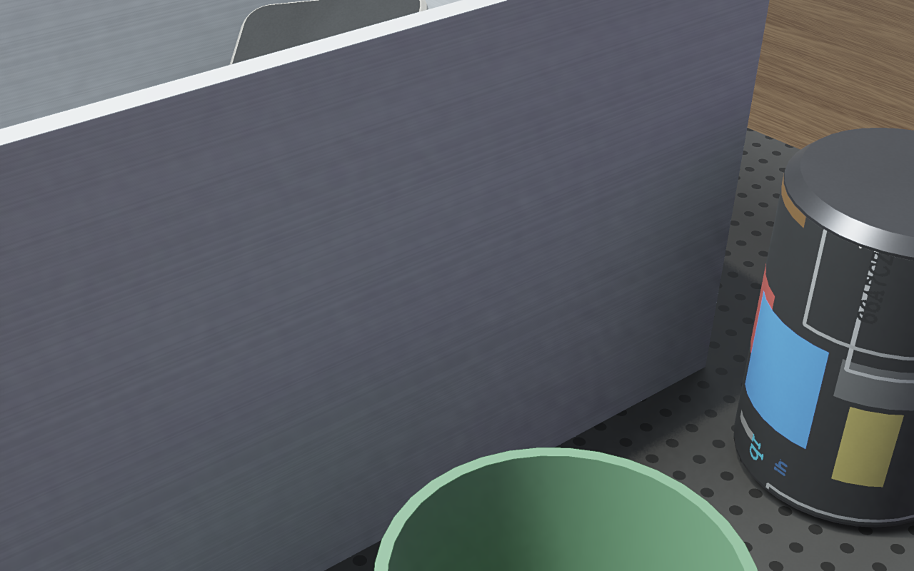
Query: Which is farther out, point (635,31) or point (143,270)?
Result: point (635,31)
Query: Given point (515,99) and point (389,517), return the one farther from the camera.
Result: point (389,517)
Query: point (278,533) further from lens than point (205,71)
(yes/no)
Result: No.
